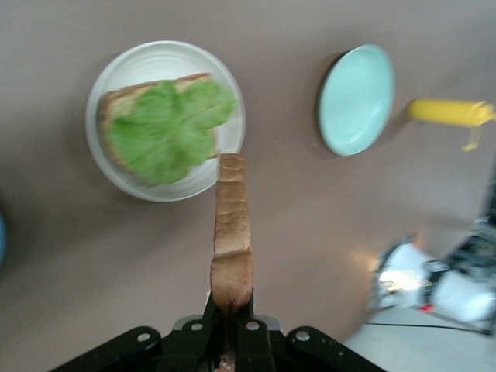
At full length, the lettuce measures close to 6.5 inches.
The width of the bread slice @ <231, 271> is 0.7 inches.
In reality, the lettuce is 4.4 inches wide.
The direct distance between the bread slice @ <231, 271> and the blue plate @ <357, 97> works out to 22.0 inches.
